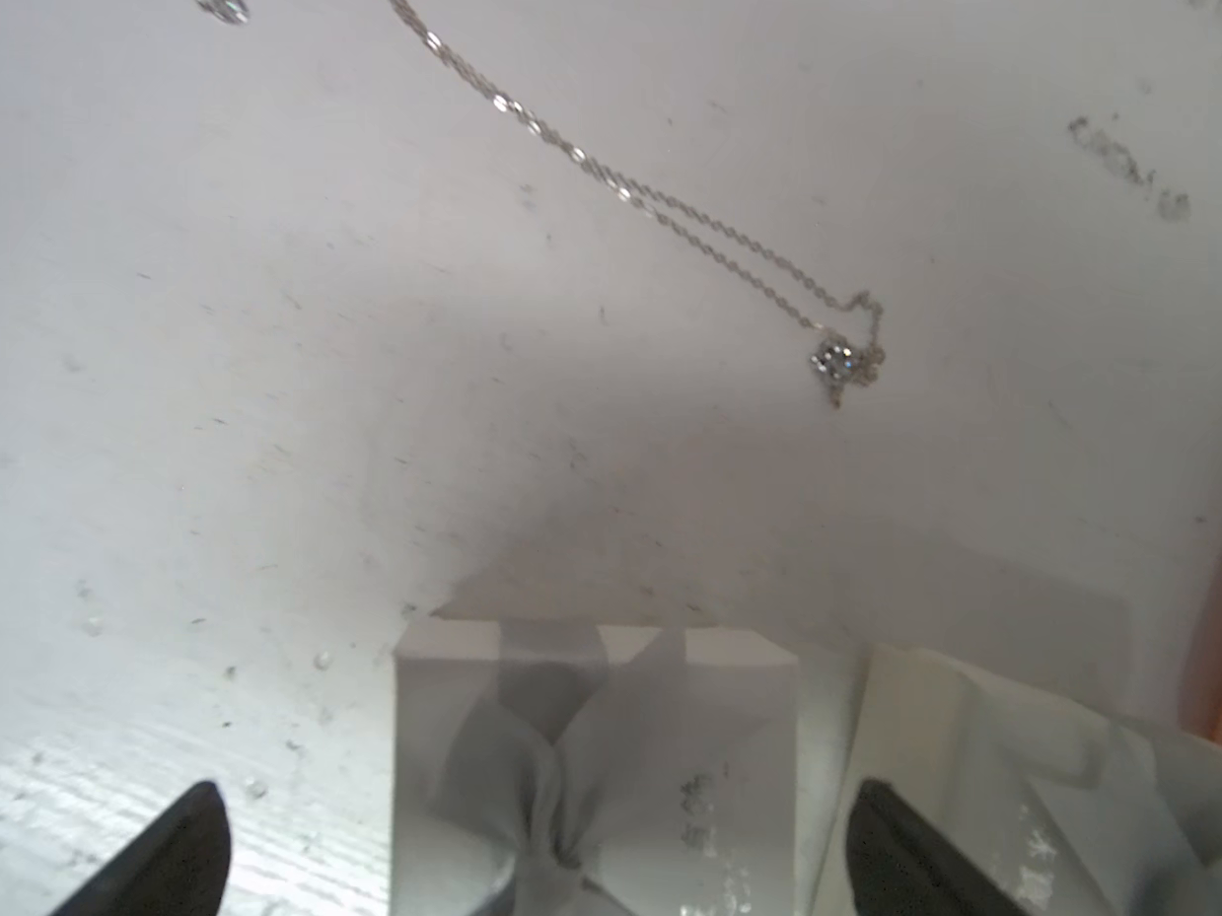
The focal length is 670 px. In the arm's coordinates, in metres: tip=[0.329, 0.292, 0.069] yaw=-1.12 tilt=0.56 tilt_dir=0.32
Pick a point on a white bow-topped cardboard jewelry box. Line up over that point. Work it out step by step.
White bow-topped cardboard jewelry box: at (594, 750)
Where the gripper would land: (535, 767)
Error right in the picture ≈ 0.011 m
Error up in the picture ≈ 0.001 m
Picture right, in the arm's axes = (cos(yaw), sin(yaw)) = (cos(-1.12), sin(-1.12)) = (0.436, -0.900)
Picture up, in the arm's axes = (-sin(yaw), cos(yaw)) = (0.900, 0.436)
Move = error right × picture right + error up × picture up = 0.011 × (0.436, -0.900) + 0.001 × (0.900, 0.436) = (0.006, -0.009) m
New position = tip + move = (0.329, 0.292) + (0.006, -0.009) = (0.335, 0.283) m
Distance to move = √(0.006² + (-0.009)²) = 0.011 m
Lined up before moving (within 0.02 m)? 0.011 < 0.02, so yes
